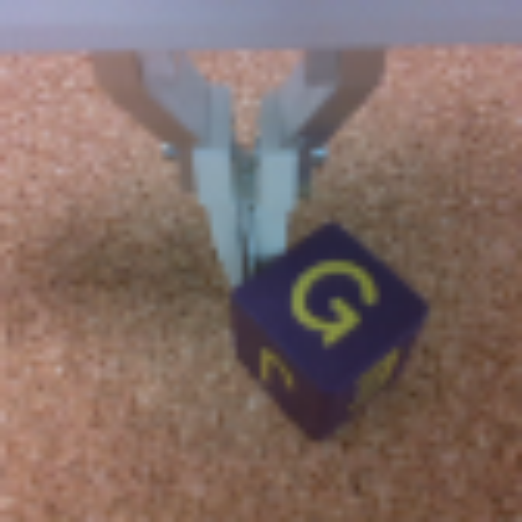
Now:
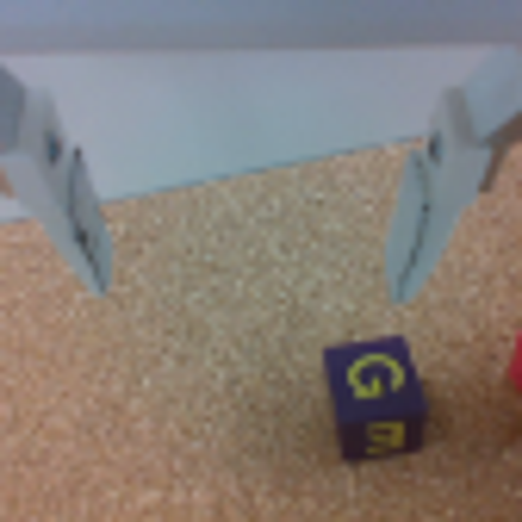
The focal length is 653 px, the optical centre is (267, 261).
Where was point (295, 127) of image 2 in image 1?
out of view
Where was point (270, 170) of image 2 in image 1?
out of view
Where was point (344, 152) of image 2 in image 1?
out of view
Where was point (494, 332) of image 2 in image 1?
out of view
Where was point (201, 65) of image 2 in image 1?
out of view
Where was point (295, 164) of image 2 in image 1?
out of view
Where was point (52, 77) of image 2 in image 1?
out of view
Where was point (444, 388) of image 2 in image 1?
out of view
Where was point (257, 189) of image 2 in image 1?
out of view
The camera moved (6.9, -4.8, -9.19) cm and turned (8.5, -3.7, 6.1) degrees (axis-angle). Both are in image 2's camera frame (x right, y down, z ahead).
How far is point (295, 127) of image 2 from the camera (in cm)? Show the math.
Same point in image 1: out of view, so can't triangulate
Depth by eye ~ 41.8 cm
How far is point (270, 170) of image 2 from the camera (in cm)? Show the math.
Same point in image 1: out of view, so can't triangulate
Depth by eye ~ 39.3 cm
